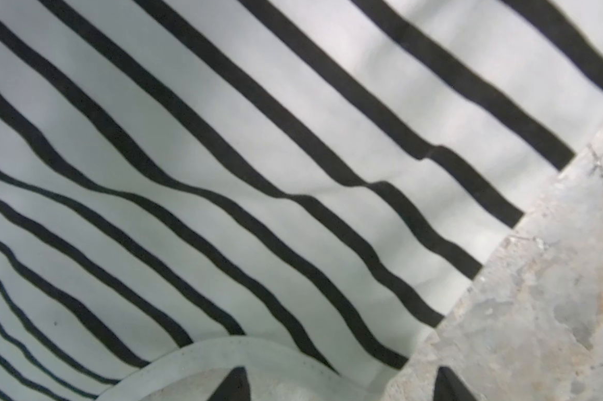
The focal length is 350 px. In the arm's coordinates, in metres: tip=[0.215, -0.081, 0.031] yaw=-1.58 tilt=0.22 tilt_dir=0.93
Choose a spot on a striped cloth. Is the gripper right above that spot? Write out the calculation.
Striped cloth: pixel (225, 95)
Spot straight below the gripper: (352, 316)
Gap right in the picture ≈ -0.037 m
Gap up in the picture ≈ 0.068 m
Picture right, in the arm's axes = (cos(yaw), sin(yaw)) = (cos(-1.58), sin(-1.58)) = (-0.009, -1.000)
Picture up, in the arm's axes = (-sin(yaw), cos(yaw)) = (1.000, -0.009)
Move = gap right × picture right + gap up × picture up = -0.037 × (-0.009, -1.000) + 0.068 × (1.000, -0.009) = (0.068, 0.036) m
Goal = tip + move = (0.215, -0.081) + (0.068, 0.036) = (0.283, -0.045) m
Distance to move = √(0.068² + 0.036²) = 0.077 m
Lined up (within 0.02 m)? 0.077 ≥ 0.02, so no
